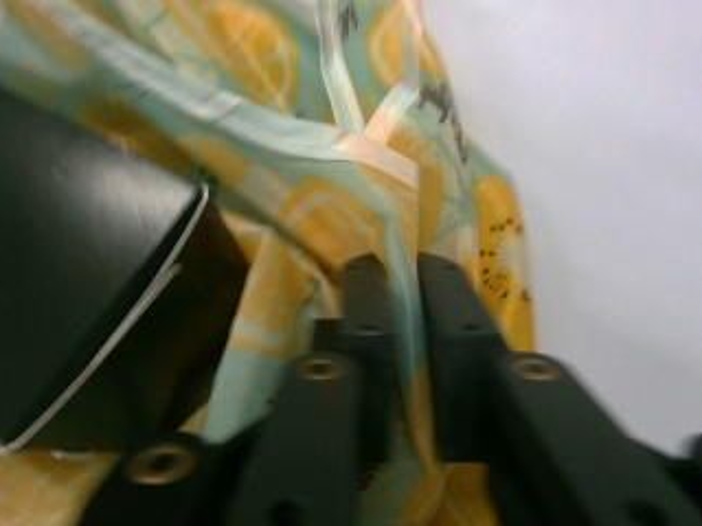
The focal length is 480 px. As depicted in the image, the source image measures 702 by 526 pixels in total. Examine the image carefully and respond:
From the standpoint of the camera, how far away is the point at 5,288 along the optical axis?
0.246 feet

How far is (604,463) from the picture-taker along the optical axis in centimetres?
5.0

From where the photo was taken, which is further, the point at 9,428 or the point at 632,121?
the point at 632,121

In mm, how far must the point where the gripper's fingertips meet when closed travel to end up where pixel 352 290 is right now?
27

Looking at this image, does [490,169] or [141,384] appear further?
[490,169]

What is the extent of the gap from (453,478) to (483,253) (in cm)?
5.1

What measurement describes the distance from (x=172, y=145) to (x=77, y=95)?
2.5cm

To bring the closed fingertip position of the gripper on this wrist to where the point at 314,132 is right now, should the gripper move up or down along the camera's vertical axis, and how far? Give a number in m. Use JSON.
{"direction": "up", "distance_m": 0.036}

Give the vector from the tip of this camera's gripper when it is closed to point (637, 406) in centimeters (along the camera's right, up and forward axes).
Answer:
(6.1, -2.9, 0.4)

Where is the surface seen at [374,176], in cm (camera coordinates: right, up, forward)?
(0.5, 1.8, 9.9)

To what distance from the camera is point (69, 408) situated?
72 millimetres

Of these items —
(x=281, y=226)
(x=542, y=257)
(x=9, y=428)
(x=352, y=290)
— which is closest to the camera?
(x=9, y=428)

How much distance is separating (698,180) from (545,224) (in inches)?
1.99

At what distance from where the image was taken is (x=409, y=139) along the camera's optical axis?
112mm

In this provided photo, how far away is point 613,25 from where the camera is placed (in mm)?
166

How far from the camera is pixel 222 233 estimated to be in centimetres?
8.4

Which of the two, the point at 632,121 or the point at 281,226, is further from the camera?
the point at 632,121

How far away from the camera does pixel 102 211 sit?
7.9 cm

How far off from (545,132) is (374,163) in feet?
0.255

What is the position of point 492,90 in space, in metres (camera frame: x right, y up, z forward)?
(0.047, 0.057, 0.156)

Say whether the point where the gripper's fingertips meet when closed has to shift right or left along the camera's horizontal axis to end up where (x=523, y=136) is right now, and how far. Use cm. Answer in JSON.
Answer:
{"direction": "right", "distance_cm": 4.4}

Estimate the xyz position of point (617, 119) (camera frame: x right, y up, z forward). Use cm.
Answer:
(8.5, 4.6, 15.0)

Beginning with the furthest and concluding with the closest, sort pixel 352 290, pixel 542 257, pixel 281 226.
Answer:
pixel 542 257 > pixel 281 226 > pixel 352 290

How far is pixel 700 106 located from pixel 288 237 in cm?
14.2

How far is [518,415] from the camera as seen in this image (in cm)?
6.0

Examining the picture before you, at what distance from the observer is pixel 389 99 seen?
0.393 feet

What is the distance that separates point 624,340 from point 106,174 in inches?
4.94
